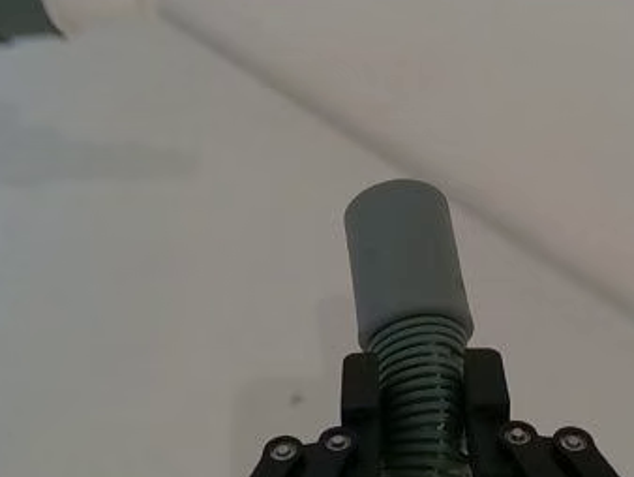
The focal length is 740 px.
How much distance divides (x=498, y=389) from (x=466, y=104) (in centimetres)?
22.8

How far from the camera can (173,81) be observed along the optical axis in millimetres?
388

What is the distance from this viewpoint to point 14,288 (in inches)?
11.79

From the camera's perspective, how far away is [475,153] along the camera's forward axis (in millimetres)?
361

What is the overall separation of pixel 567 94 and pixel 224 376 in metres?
0.198

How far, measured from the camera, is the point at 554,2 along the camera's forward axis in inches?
12.62

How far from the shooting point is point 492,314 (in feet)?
0.985

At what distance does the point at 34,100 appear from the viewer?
1.222ft

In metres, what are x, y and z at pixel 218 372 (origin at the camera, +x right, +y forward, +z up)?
(-0.036, 0.277, -0.050)

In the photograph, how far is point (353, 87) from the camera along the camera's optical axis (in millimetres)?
385

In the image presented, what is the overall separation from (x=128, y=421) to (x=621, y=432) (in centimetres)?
18.2

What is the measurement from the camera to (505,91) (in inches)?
13.72

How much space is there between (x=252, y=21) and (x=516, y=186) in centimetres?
17.1

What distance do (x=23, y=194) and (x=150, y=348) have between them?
0.100 meters

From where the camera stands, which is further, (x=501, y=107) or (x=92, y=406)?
(x=501, y=107)

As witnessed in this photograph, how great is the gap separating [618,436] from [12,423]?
219 mm

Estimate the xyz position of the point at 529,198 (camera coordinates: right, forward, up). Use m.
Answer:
(0.102, 0.347, 0.019)

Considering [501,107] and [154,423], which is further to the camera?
[501,107]

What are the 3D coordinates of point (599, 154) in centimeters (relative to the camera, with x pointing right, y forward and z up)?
(13.1, 33.3, 3.9)

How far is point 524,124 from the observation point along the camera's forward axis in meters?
0.349
